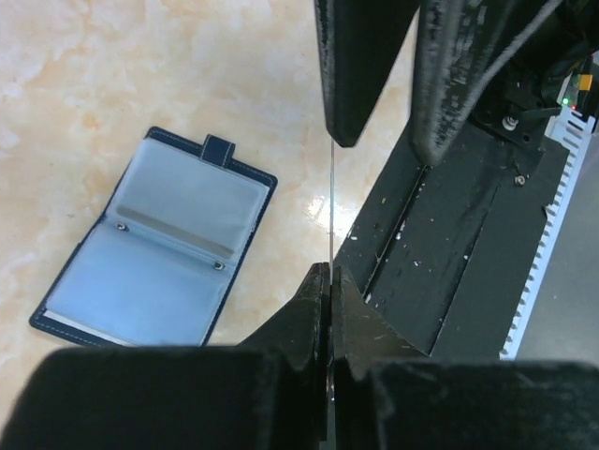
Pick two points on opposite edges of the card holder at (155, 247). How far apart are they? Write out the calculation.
True size ≈ 10.2 cm
Opposite edges: (101, 215), (228, 295)
Size in the image = √((228 - 101)² + (295 - 215)²) = 150 px
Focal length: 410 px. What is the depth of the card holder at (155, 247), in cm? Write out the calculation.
Distance = focal length · true size / size in the image = 410 · 10.2 / 150 = 27.9 cm
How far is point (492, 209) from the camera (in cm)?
34.3
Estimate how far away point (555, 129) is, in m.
0.38
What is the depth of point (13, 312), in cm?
26.0
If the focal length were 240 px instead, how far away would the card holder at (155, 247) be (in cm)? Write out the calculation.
Distance = focal length · true size / size in the image = 240 · 10.2 / 150 = 16.3 cm
